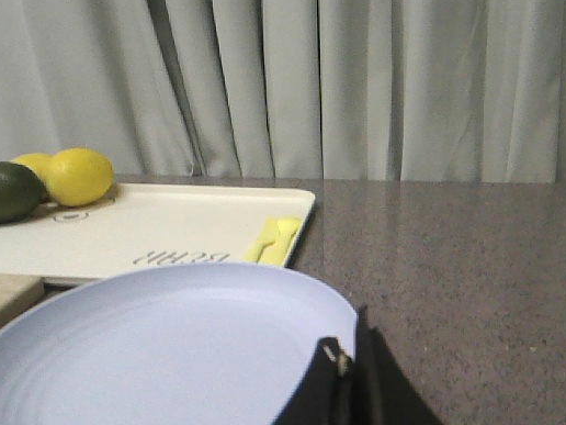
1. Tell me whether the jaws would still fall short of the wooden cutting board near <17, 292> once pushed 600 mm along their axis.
No
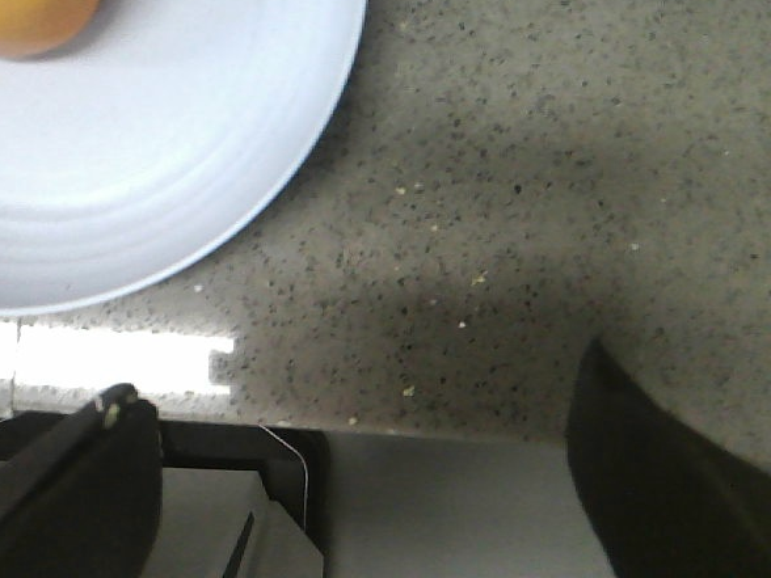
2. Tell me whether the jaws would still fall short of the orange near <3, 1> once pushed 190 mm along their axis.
No
